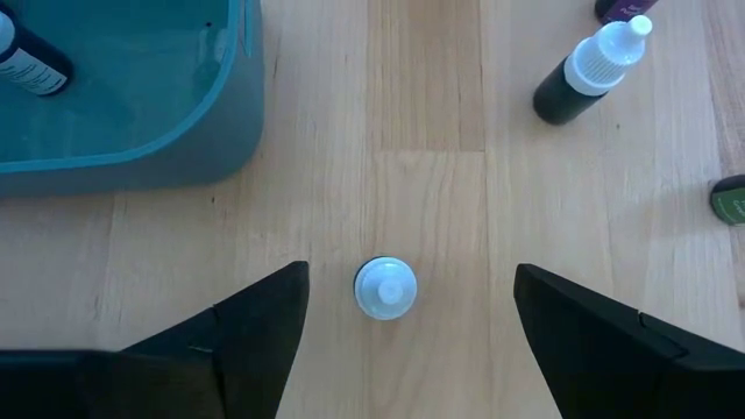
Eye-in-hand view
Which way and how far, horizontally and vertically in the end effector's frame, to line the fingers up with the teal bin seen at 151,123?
Left 9.6 cm / up 3.9 cm
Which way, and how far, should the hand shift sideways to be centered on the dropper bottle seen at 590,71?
Right 5.7 cm
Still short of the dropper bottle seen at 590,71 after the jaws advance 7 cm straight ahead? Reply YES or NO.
NO
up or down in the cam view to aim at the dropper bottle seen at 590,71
Up
